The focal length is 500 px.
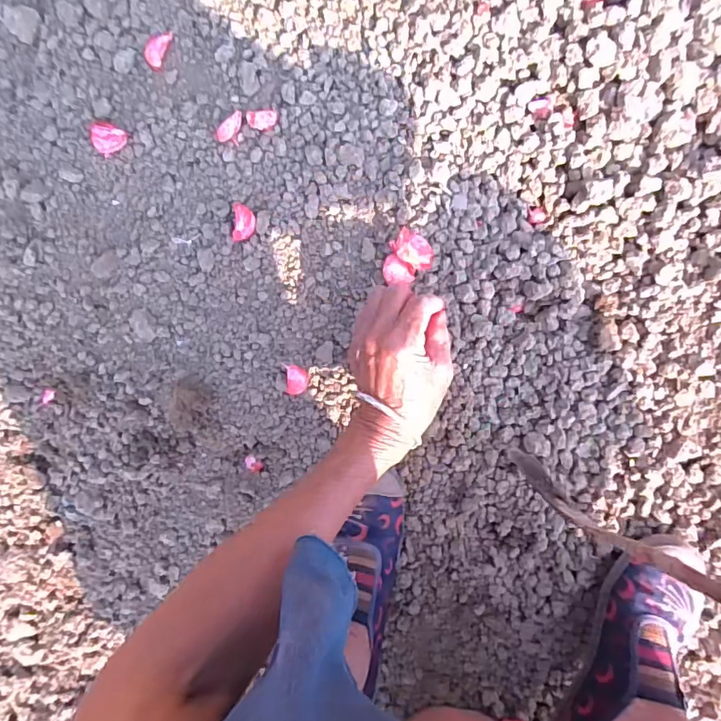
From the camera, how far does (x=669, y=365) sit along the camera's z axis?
0.444m

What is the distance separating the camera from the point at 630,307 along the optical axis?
0.443 meters

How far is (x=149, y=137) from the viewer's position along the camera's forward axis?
462mm

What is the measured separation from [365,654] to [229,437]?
22.3cm

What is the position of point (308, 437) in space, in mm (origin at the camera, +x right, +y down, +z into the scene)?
(-50, 73, 473)

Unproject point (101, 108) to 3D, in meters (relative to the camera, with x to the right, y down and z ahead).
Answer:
(-0.237, -0.231, 0.458)

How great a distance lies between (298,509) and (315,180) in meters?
0.279

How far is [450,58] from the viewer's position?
0.417 metres

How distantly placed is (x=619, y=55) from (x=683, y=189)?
0.121 m

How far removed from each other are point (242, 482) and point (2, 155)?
1.252 feet

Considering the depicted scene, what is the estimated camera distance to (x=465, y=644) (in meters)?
0.495

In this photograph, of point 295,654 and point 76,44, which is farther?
point 76,44

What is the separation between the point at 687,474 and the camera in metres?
0.452

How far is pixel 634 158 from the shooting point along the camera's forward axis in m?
0.429

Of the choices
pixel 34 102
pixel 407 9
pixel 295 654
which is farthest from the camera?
pixel 34 102

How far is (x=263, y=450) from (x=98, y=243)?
9.96 inches

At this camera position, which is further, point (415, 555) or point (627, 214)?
point (415, 555)

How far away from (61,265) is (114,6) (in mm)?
236

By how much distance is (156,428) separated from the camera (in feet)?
1.615

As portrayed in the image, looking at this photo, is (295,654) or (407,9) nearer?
(295,654)

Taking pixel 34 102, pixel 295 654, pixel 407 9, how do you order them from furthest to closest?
pixel 34 102 > pixel 407 9 > pixel 295 654

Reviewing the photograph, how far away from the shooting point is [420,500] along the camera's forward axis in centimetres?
47.9

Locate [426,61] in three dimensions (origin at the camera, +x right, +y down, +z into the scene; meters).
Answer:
(0.055, -0.251, 0.421)
